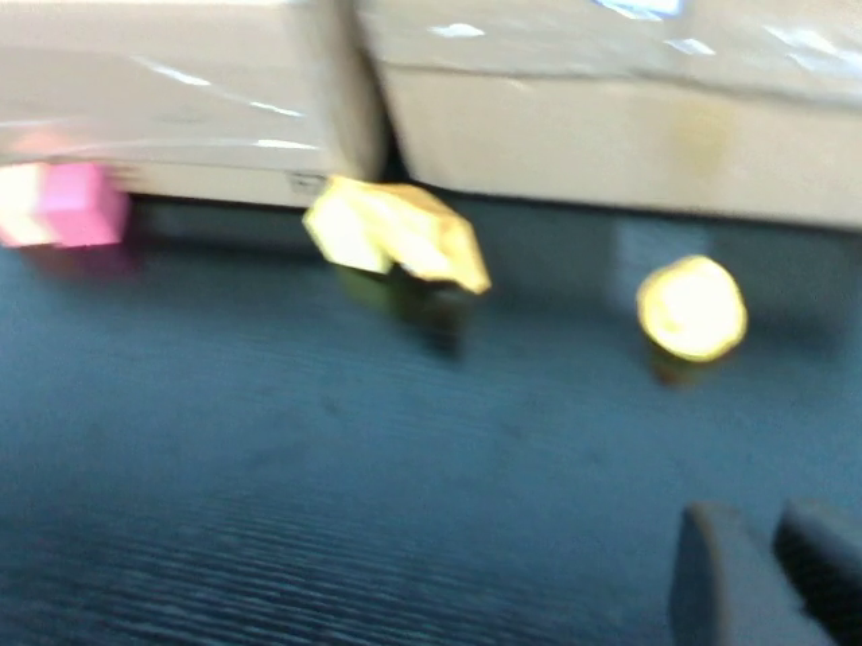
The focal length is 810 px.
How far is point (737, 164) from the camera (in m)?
0.448
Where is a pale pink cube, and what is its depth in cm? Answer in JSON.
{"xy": [82, 205], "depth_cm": 49.9}
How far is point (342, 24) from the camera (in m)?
0.436
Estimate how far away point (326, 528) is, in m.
0.408
